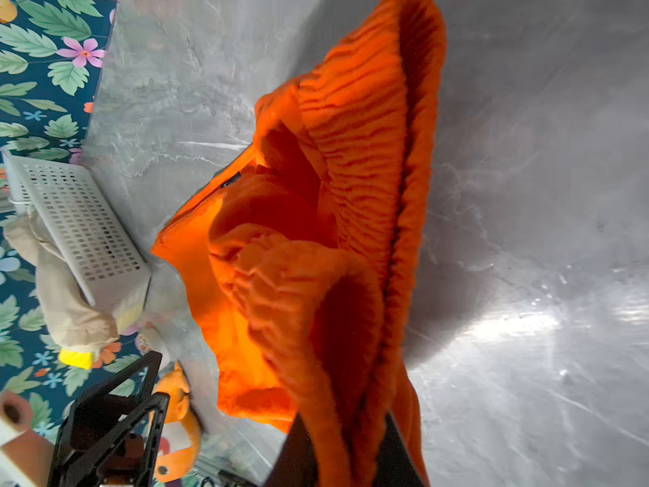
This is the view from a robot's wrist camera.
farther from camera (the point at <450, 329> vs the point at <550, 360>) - the point at <450, 329>
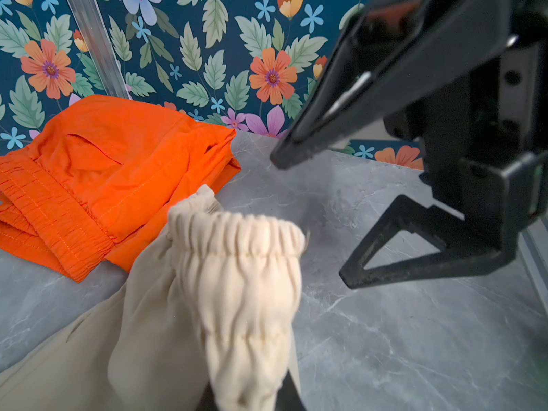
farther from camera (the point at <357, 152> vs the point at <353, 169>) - the point at <357, 152>
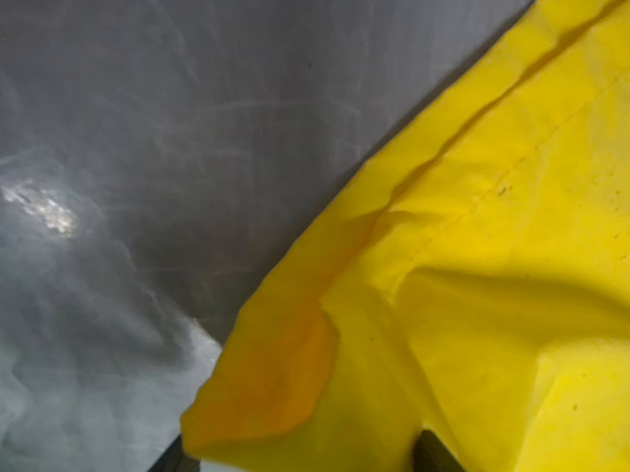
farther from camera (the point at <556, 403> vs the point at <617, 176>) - the point at <556, 403>
